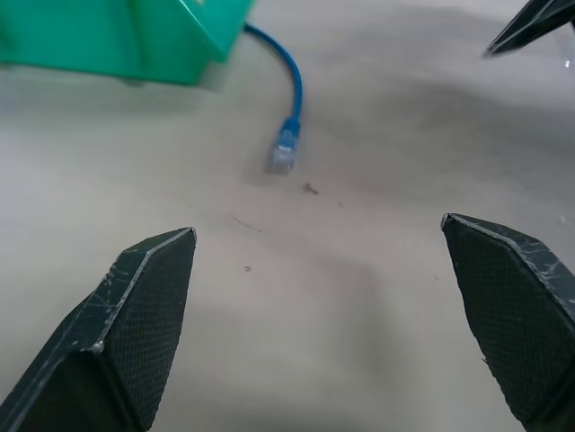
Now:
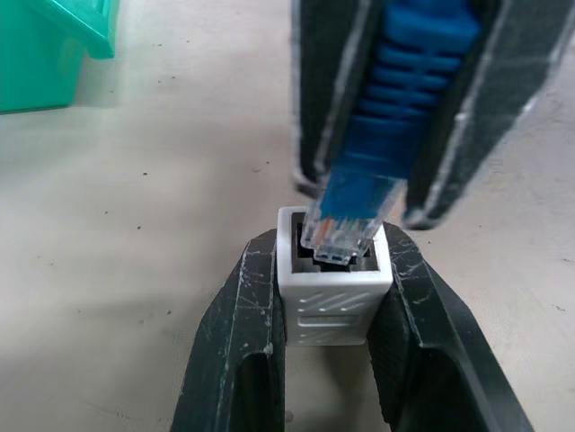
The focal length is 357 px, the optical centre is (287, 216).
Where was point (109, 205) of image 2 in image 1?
[197, 148]
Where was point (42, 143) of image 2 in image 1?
[171, 104]
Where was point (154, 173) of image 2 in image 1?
[228, 137]
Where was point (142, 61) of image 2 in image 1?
[246, 69]
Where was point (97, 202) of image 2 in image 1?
[191, 145]
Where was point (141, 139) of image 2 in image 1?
[228, 116]
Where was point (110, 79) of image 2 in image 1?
[223, 76]
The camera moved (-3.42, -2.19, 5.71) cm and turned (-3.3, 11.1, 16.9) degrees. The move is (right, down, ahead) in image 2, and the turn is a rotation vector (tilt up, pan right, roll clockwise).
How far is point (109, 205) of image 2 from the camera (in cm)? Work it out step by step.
Same point in image 1: (197, 148)
Lens distortion: small
Without the rotation = (197, 148) rotated by (3.3, -11.1, -16.9) degrees = (97, 163)
Shift in y = 163 − 205 = -42 px
Pixels from centre = 163 − 216 = -53 px
Depth = (focal length × move down − pixels from centre × move ahead) ÷ shift = (357 × (-2.19) − (-53) × 5.71) ÷ (-42) = (-781.83 − (-302.63)) ÷ (-42) = -479.2 ÷ (-42) = 11.4 cm
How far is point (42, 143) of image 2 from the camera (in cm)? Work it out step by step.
Same point in image 1: (171, 104)
Lens distortion: small
Without the rotation = (171, 104) rotated by (3.3, -11.1, -16.9) degrees = (51, 123)
Shift in y = 123 − 143 = -20 px
Pixels from centre = 123 − 216 = -93 px
Depth = (focal length × move down − pixels from centre × move ahead) ÷ shift = (357 × (-2.19) − (-93) × 5.71) ÷ (-20) = (-781.83 − (-531.03)) ÷ (-20) = -250.8 ÷ (-20) = 12.5 cm
